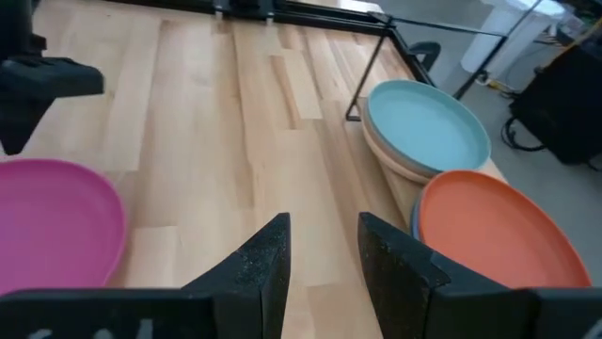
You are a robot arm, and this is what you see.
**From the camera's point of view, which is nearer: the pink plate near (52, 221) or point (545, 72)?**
pink plate near (52, 221)

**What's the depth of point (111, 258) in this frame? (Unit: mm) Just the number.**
300

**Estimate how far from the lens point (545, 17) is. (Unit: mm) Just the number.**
2301

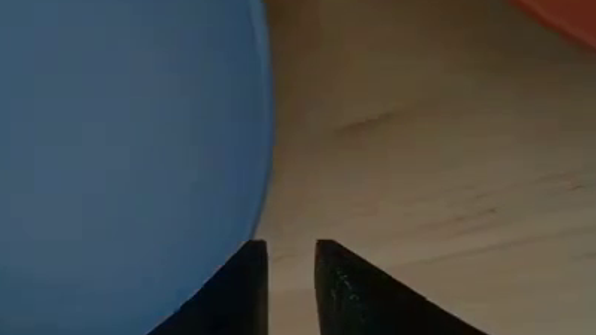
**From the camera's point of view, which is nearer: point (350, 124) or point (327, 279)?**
point (327, 279)

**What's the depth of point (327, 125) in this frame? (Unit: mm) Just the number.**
140

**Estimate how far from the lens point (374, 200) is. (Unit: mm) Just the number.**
150

